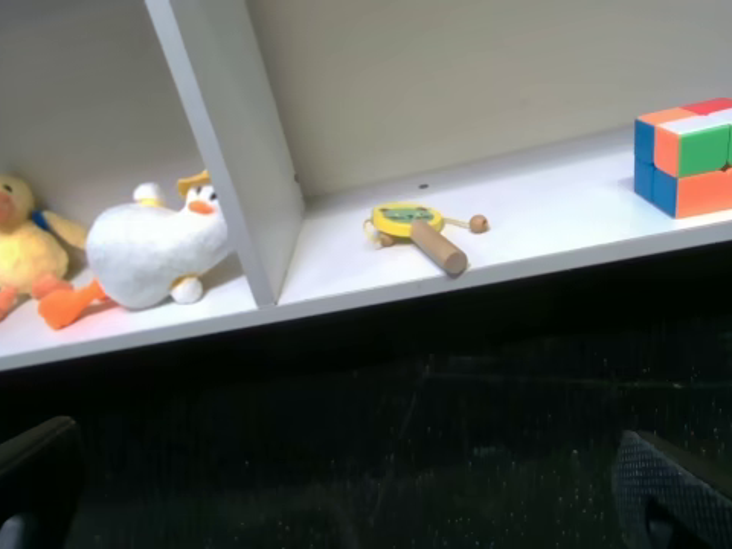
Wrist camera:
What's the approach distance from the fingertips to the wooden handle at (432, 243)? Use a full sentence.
Along where the gripper points, the separation between its tips and the wooden handle at (432, 243) is 0.224 m.
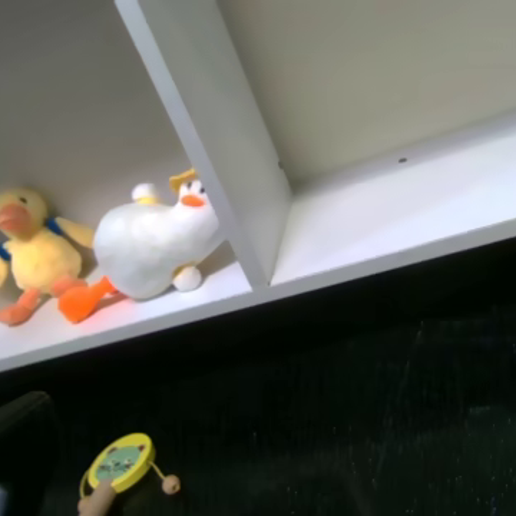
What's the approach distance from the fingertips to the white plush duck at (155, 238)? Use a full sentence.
Along where the gripper points, the separation between its tips and the white plush duck at (155, 238) is 0.244 m.
